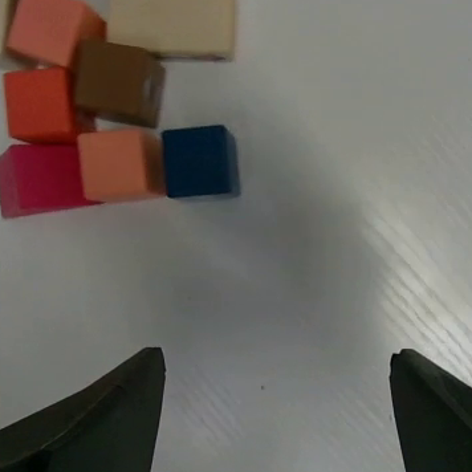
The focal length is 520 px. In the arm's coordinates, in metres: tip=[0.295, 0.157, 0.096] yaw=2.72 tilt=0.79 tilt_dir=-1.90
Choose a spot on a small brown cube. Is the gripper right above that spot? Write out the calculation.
Small brown cube: at (119, 77)
Where the gripper would land: (300, 313)
Error right in the image ≈ -0.077 m
Error up in the image ≈ 0.109 m
Image right, in the arm's axes = (cos(yaw), sin(yaw)) = (cos(2.72), sin(2.72)) = (-0.912, 0.409)
Image up, in the arm's axes = (-sin(yaw), cos(yaw)) = (-0.409, -0.912)
Move = error right * image right + error up * image up = -0.077 * (-0.912, 0.409) + 0.109 * (-0.409, -0.912) = (0.026, -0.131) m
Target = tip + move = (0.295, 0.157) + (0.026, -0.131) = (0.321, 0.026) m
Length of the move = sqrt(0.026^2 + (-0.131)^2) = 0.134 m
Lined up (within 0.02 m)? 0.134 >= 0.02, so no
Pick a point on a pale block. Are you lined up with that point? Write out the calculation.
Pale block: at (178, 21)
Where the gripper would land: (300, 313)
Error right in the image ≈ -0.055 m
Error up in the image ≈ 0.137 m
Image right, in the arm's axes = (cos(yaw), sin(yaw)) = (cos(2.72), sin(2.72)) = (-0.912, 0.409)
Image up, in the arm's axes = (-sin(yaw), cos(yaw)) = (-0.409, -0.912)
Move = error right * image right + error up * image up = -0.055 * (-0.912, 0.409) + 0.137 * (-0.409, -0.912) = (-0.006, -0.147) m
Target = tip + move = (0.295, 0.157) + (-0.006, -0.147) = (0.289, 0.010) m
Length of the move = sqrt((-0.006)^2 + (-0.147)^2) = 0.147 m
Lined up (within 0.02 m)? 0.147 >= 0.02, so no
